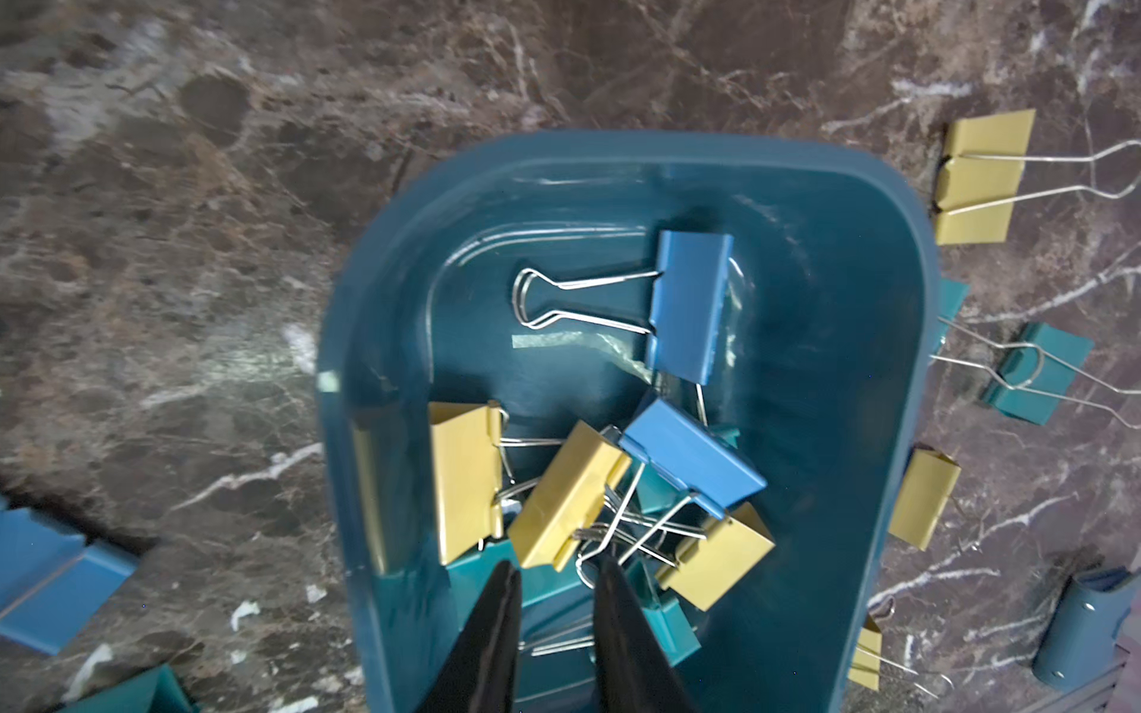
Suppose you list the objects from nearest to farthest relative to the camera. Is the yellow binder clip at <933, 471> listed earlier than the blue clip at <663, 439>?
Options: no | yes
no
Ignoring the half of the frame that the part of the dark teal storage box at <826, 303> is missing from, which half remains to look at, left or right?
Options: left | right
right
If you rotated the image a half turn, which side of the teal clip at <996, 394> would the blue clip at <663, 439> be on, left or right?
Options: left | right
right
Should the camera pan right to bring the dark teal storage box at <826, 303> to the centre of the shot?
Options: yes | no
yes
